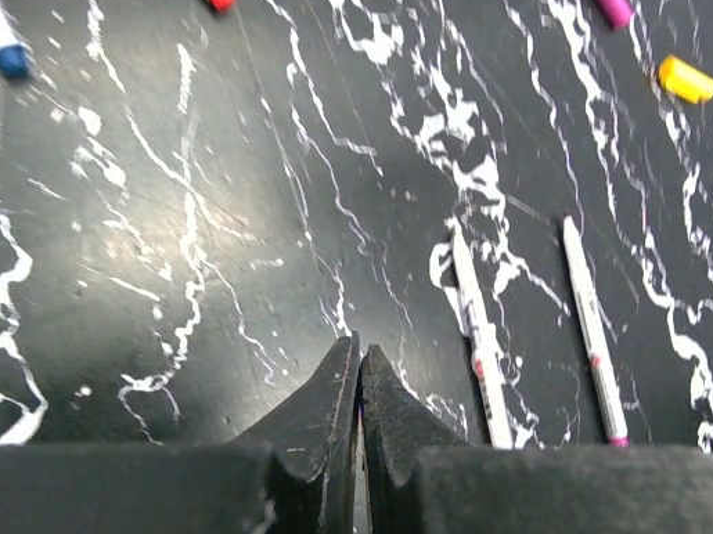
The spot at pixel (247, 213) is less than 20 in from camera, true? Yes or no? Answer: yes
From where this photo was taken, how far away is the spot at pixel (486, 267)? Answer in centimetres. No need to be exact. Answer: 27 cm
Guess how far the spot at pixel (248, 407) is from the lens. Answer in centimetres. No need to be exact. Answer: 22 cm
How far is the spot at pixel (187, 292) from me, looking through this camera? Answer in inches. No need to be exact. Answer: 8 in
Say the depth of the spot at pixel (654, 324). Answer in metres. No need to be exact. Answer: 0.32 m
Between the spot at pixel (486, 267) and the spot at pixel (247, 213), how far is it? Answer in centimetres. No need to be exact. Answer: 12 cm
